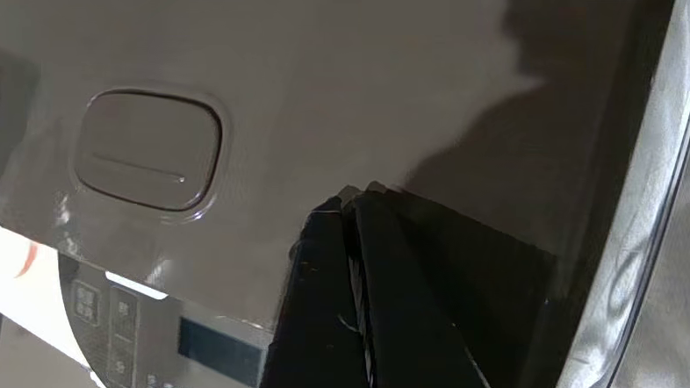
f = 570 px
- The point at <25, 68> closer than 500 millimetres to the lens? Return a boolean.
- True
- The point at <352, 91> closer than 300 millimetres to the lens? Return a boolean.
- True
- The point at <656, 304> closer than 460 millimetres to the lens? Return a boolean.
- True
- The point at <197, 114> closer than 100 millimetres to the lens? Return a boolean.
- False
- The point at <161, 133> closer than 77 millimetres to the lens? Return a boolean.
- False
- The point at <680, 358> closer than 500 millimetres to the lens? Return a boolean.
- True
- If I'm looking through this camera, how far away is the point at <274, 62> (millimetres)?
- 144 millimetres.
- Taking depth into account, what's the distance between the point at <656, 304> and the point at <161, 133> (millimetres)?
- 263 millimetres.
